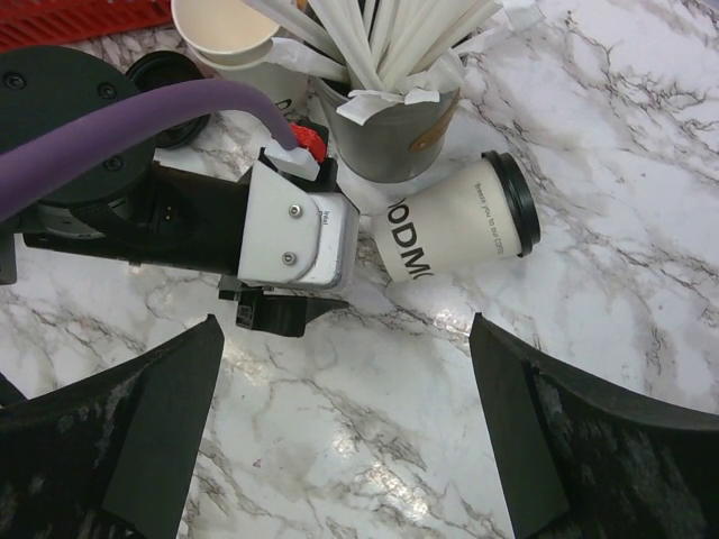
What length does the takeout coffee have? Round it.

12 centimetres

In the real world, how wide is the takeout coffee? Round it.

7 centimetres

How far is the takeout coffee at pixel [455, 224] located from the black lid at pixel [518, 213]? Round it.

5 centimetres

